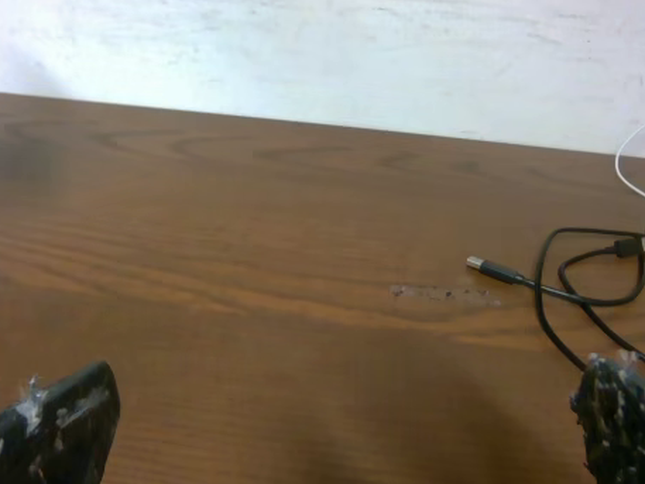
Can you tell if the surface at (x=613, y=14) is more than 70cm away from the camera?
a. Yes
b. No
b.
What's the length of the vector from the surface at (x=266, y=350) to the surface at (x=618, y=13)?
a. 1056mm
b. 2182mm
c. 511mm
c.
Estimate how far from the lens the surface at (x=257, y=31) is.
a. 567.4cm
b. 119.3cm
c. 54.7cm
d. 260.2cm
c.
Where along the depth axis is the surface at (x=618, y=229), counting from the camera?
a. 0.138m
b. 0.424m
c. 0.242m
b.
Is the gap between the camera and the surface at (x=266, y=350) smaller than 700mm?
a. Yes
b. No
a.
